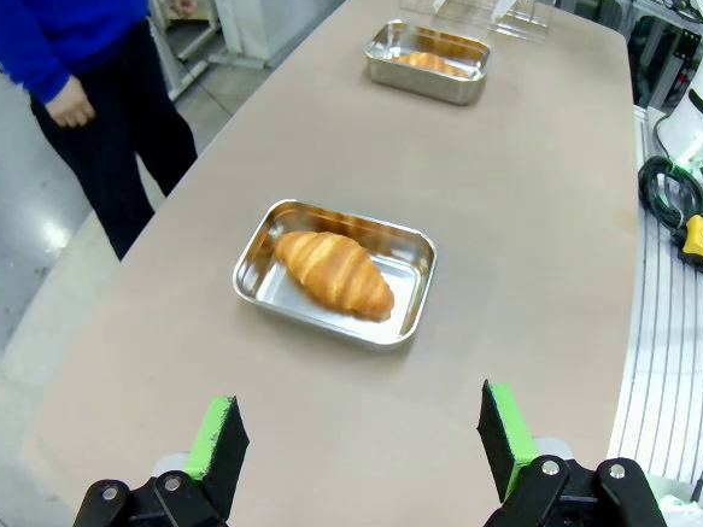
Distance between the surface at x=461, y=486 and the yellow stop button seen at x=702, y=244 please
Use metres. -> 0.601m.
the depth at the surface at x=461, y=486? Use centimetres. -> 36.3cm.
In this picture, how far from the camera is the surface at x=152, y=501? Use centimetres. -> 8.6cm.
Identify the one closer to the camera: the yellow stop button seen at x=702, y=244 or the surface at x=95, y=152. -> The yellow stop button seen at x=702, y=244.
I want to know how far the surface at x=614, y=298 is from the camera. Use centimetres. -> 45.6cm.
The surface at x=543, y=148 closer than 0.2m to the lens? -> No.
